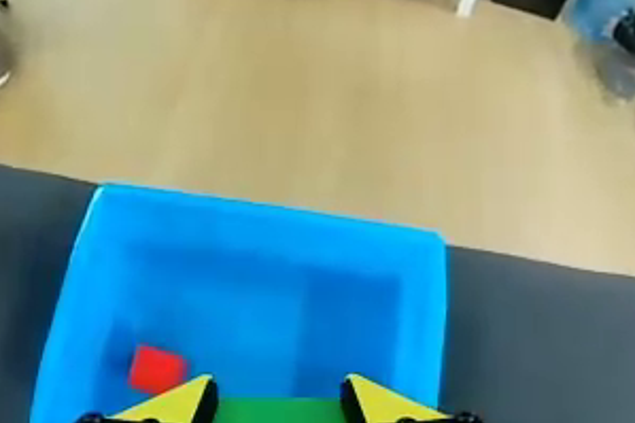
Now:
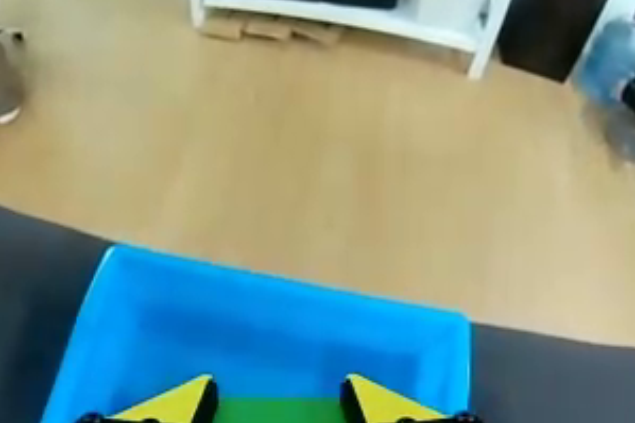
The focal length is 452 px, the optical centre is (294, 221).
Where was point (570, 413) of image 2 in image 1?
[554, 336]
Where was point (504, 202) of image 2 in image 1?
[496, 138]
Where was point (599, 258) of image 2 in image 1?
[594, 193]
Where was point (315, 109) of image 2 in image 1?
[304, 51]
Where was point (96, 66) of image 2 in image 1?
[83, 24]
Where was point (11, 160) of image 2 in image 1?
[5, 124]
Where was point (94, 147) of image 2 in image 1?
[86, 103]
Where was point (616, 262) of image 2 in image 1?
[611, 198]
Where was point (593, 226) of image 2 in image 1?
[587, 162]
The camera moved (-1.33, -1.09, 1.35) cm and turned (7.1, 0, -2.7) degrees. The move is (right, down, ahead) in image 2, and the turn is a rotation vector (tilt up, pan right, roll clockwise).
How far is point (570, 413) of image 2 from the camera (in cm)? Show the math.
In image 1: (554, 336)
Lens distortion: too large to triangulate
Depth by eye ≈ 28.3 cm
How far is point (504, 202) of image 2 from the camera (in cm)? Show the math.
In image 1: (496, 138)
Lens distortion: too large to triangulate
Depth by eye ≈ 129.3 cm
